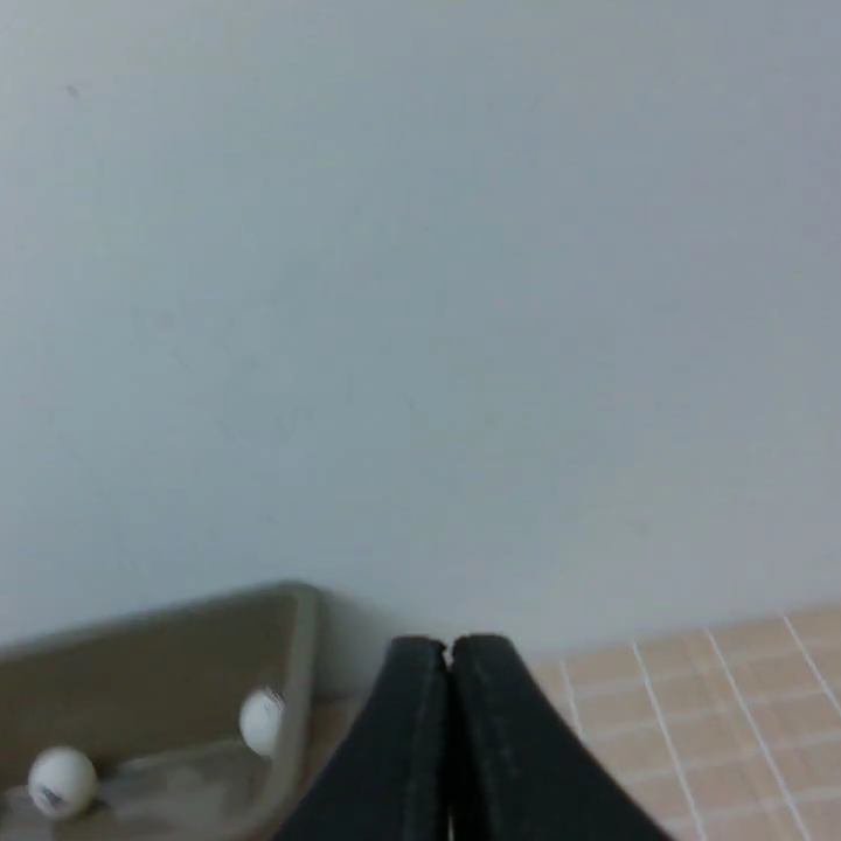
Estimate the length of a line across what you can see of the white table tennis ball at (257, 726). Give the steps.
True size ≈ 3.8 cm
Edge pixels: (252, 750), (267, 689)
Size in pixels = √((267 - 252)² + (750 - 689)²) = 63 px
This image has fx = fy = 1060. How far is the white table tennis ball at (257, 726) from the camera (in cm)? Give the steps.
Depth = focal length × true size / size in pixels = 1060 × 3.8 / 63 = 63.9 cm
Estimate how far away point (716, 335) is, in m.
0.600
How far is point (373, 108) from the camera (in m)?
0.563
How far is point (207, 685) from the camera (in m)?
0.697
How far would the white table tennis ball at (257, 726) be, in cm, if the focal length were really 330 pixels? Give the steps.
Depth = focal length × true size / size in pixels = 330 × 3.8 / 63 = 19.9 cm
